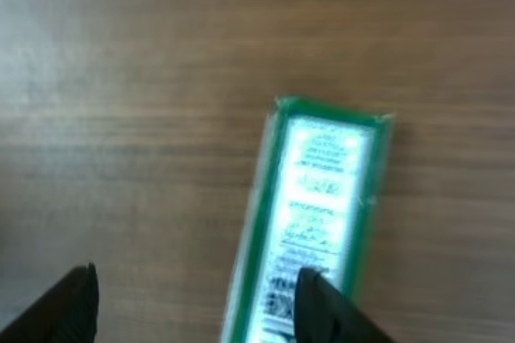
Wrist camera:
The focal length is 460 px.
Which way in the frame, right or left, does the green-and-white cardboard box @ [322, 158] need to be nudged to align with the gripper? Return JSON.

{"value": "left"}

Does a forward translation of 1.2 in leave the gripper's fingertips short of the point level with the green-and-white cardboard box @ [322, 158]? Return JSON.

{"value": true}

